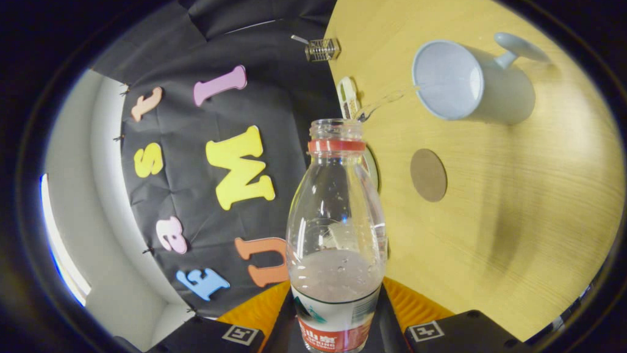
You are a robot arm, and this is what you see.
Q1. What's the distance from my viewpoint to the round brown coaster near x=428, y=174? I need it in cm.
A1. It's about 30.6 cm away.

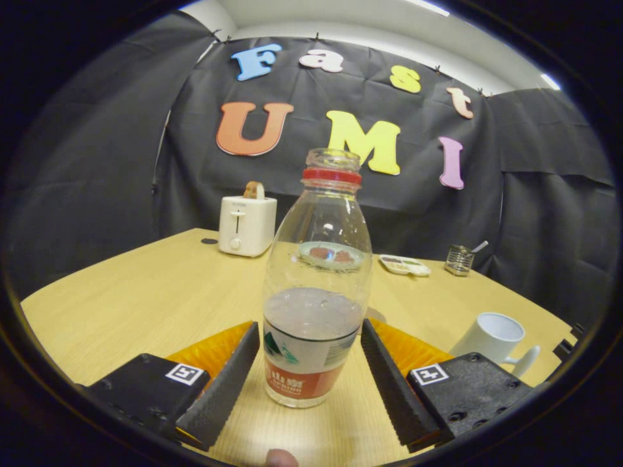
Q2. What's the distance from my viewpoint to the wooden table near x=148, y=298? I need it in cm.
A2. It's about 25.2 cm away.

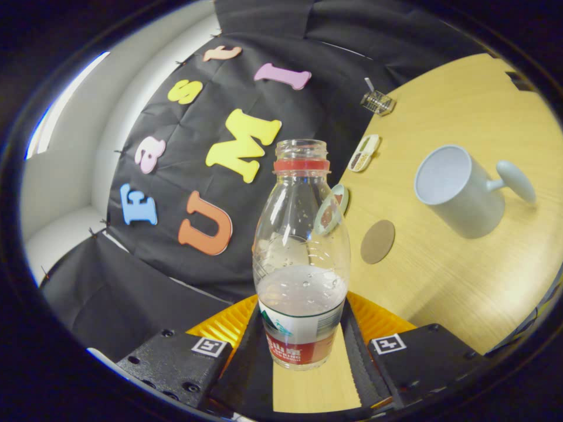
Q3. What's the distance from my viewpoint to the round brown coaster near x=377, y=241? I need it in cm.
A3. It's about 35.6 cm away.

